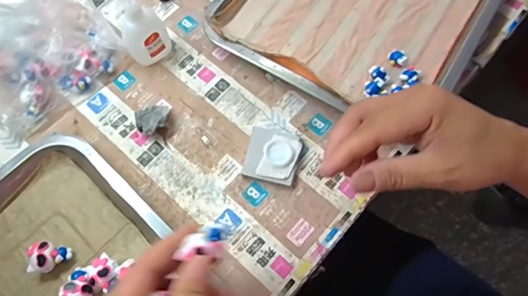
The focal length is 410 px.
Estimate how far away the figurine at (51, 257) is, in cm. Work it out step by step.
Edges: (26, 255), (73, 255)
Real size ≈ 4.0 cm
Size in the image = 73 - 26 = 47 px
Depth = focal length · real size / size in the image = 410 · 4.0 / 47 = 34.9 cm
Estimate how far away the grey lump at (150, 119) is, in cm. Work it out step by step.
Edges: (134, 113), (169, 113)
Real size ≈ 3.5 cm
Size in the image = 169 - 134 = 35 px
Depth = focal length · real size / size in the image = 410 · 3.5 / 35 = 41.0 cm
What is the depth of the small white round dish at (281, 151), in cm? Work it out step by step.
Edges: (279, 135), (279, 167)
Real size ≈ 3.0 cm
Size in the image = 167 - 135 = 32 px
Depth = focal length · real size / size in the image = 410 · 3.0 / 32 = 38.4 cm
